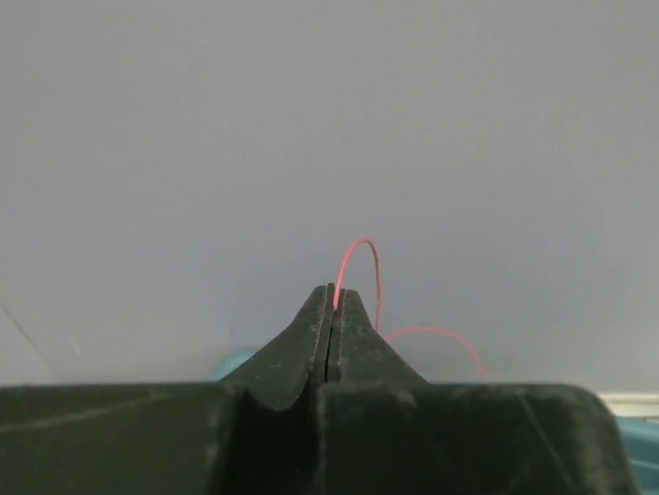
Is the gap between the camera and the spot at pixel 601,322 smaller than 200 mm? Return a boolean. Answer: false
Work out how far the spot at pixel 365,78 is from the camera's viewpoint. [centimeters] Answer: 30.7
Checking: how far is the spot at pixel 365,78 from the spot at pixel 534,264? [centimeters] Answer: 23.4
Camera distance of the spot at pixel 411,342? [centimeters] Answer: 51.0
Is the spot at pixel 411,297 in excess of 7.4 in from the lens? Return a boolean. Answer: true
